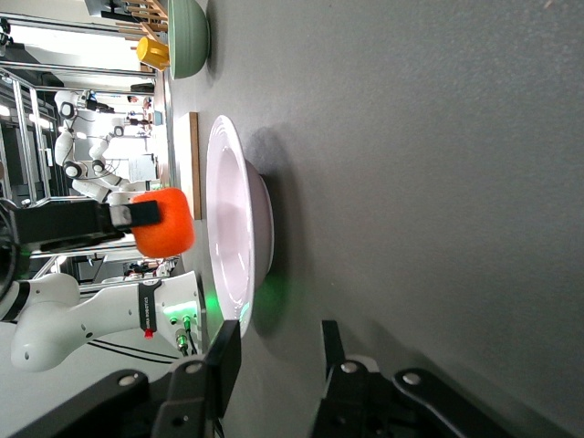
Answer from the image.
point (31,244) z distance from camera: 13.5 inches.
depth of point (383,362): 6.9 inches.
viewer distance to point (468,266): 4.9 inches.
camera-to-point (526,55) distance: 4.0 inches.
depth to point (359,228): 7.4 inches.
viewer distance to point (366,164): 7.1 inches.
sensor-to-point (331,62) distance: 8.1 inches.
